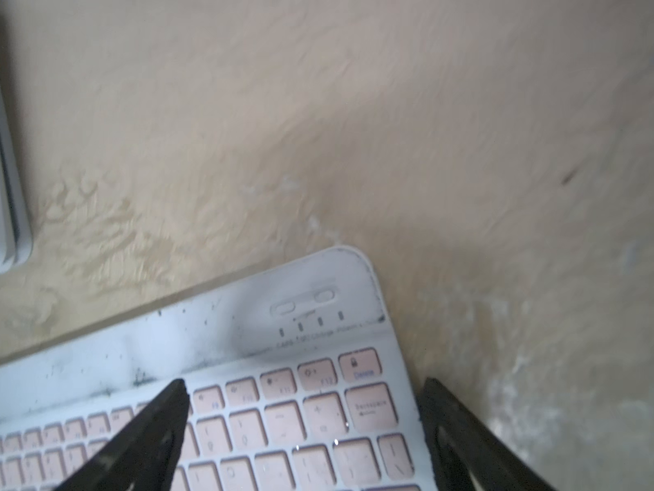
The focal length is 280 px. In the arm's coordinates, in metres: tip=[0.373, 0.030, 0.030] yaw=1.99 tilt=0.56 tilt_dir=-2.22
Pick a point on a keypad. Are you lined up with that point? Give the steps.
Keypad: pixel (213, 416)
Going straight down, the gripper lands at: (314, 385)
Error right in the picture ≈ -0.046 m
Error up in the picture ≈ -0.019 m
Picture right, in the arm's axes = (cos(yaw), sin(yaw)) = (cos(1.99), sin(1.99)) = (-0.407, 0.913)
Picture up, in the arm's axes = (-sin(yaw), cos(yaw)) = (-0.913, -0.407)
Move = error right × picture right + error up × picture up = -0.046 × (-0.407, 0.913) + (-0.019) × (-0.913, -0.407) = (0.036, -0.034) m
Goal = tip + move = (0.373, 0.030) + (0.036, -0.034) = (0.409, -0.004) m
Distance to move = √(0.036² + (-0.034)²) = 0.050 m
Lined up (within 0.02 m)? 0.050 ≥ 0.02, so no
